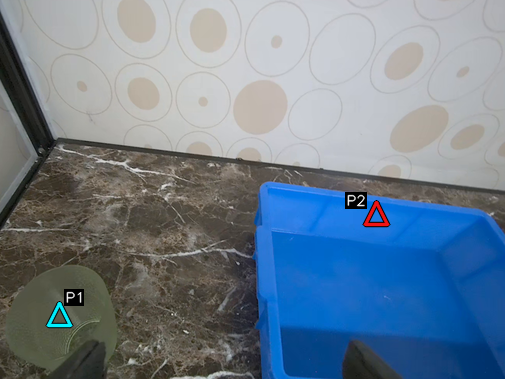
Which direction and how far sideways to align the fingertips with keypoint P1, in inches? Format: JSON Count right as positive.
{"right_in": -5.4}
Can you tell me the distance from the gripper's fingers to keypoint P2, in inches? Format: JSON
{"result_in": 15.4}
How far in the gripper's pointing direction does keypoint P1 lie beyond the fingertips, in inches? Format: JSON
{"result_in": 4.0}
